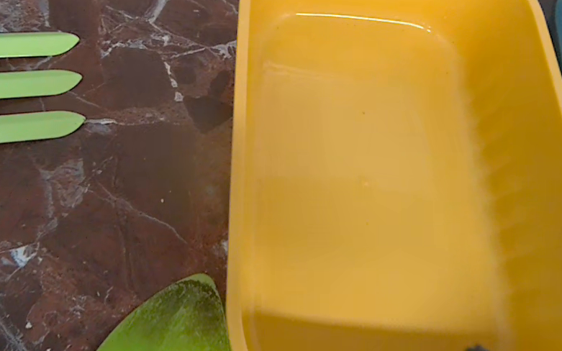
measured depth of point (321, 258): 11.0 in
est. distance point (469, 114) to point (321, 258): 5.1 in
point (324, 259) depth (from camera): 11.0 in
lens-to-point (216, 214) distance: 10.9 in
point (188, 54) camera distance: 11.9 in
farthest of point (469, 114) and point (542, 135): point (469, 114)
camera depth of point (518, 71): 11.3 in
